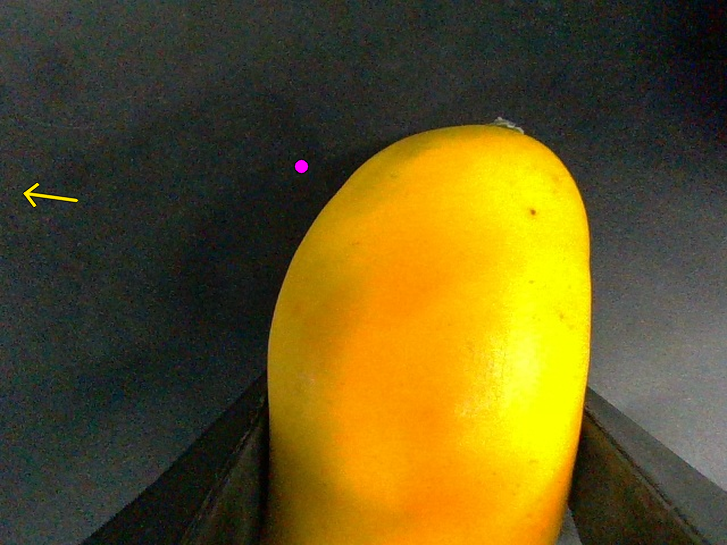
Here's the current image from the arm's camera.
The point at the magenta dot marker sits thirteen centimetres from the camera.
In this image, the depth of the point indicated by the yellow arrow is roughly fourteen centimetres.
